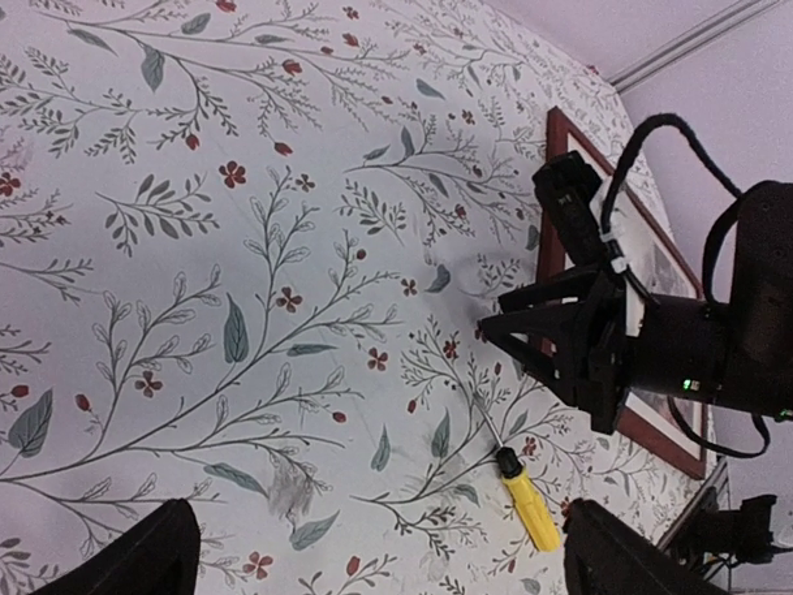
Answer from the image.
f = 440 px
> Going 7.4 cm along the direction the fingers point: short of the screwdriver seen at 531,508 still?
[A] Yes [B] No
A
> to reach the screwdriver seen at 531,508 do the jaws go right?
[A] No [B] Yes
B
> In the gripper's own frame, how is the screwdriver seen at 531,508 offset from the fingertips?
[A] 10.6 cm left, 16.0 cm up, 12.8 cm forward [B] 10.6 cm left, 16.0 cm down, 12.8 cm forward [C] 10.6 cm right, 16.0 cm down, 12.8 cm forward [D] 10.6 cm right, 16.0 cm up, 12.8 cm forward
C
